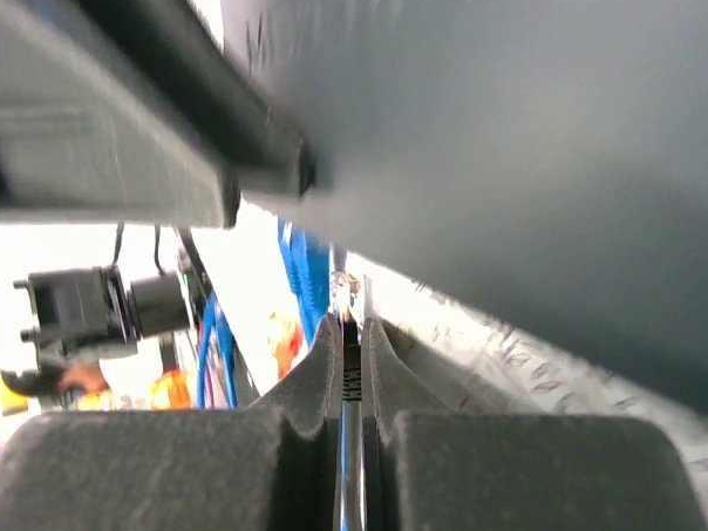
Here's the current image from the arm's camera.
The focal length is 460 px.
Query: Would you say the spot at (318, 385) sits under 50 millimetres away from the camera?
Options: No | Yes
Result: No
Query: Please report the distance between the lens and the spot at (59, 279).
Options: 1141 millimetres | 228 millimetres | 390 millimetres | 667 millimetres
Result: 390 millimetres
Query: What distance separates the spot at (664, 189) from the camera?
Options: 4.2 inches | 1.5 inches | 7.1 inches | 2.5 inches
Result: 2.5 inches
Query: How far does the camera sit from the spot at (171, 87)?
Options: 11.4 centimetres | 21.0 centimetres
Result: 11.4 centimetres
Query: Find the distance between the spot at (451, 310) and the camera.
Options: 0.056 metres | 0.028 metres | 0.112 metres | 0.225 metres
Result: 0.112 metres
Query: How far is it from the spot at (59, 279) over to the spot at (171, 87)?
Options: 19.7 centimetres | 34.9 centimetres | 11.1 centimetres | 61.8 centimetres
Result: 34.9 centimetres
